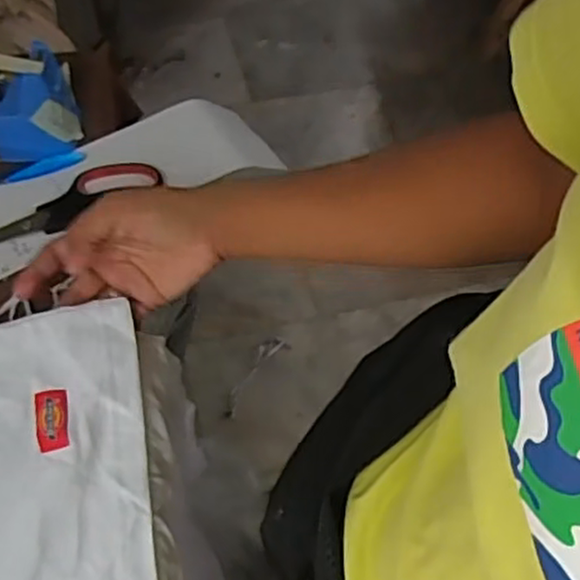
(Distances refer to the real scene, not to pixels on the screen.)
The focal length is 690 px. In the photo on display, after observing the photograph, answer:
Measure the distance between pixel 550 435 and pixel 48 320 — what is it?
1.153 feet

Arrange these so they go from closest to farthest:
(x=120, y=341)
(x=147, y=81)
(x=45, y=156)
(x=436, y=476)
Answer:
(x=436, y=476), (x=120, y=341), (x=45, y=156), (x=147, y=81)

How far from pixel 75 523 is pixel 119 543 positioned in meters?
0.030

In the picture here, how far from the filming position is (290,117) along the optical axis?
1.705 m

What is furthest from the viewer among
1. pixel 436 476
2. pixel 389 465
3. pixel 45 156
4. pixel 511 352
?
pixel 45 156

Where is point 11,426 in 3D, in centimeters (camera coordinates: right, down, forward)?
(-18.1, 8.8, 43.2)

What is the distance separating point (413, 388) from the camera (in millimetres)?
387

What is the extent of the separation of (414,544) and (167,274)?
25.7 centimetres

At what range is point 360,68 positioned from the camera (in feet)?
5.788

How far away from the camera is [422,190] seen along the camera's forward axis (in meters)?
0.428

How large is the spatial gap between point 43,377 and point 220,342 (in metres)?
0.970

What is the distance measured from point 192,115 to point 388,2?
4.740 ft

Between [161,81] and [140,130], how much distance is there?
1.196 metres

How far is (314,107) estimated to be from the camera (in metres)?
1.722

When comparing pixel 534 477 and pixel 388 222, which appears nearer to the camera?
pixel 534 477

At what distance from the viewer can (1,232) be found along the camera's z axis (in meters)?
0.522

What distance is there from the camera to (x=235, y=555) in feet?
3.210

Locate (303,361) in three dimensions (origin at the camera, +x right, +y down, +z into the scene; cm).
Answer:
(2.7, 14.9, 142.9)

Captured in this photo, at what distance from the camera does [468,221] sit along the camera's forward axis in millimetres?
425

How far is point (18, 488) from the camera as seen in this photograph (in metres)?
0.410

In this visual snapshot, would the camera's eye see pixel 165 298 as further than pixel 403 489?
Yes

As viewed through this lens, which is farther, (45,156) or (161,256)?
(45,156)

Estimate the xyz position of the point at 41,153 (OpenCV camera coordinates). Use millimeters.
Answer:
(-200, -109, 560)
